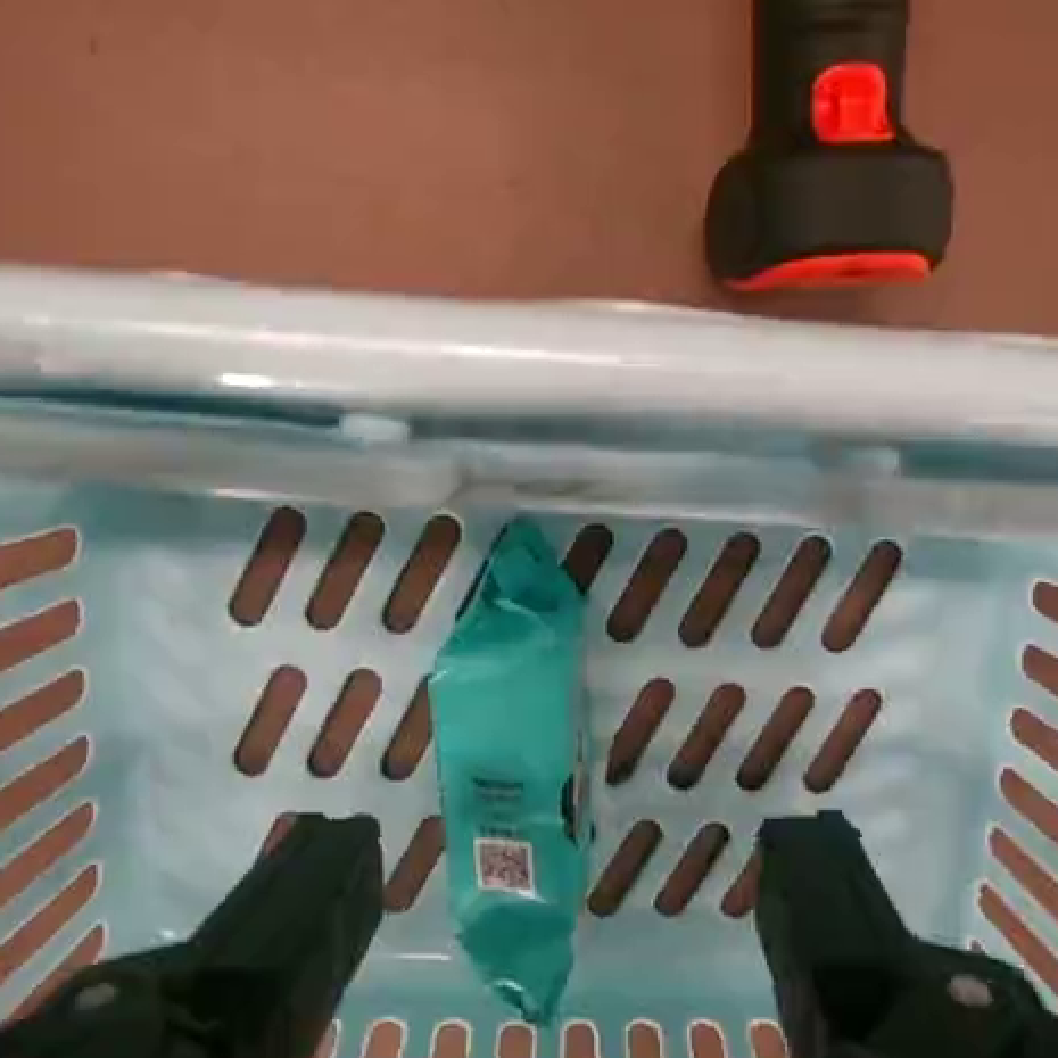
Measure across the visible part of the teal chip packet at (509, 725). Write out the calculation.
Real size ≈ 12.9 cm
Edge pixels: (498, 537), (527, 1018)
Size in the image = √((527 − 498)² + (1018 − 537)²) = 482 px
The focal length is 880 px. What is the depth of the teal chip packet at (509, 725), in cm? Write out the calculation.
Distance from the camera = focal length × real size / size in the image = 880 × 12.9 / 482 = 23.6 cm
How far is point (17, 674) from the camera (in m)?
0.21
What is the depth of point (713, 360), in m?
0.08
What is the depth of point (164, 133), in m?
0.23
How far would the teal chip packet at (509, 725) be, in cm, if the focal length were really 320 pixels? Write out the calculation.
Distance from the camera = focal length × real size / size in the image = 320 × 12.9 / 482 = 8.6 cm
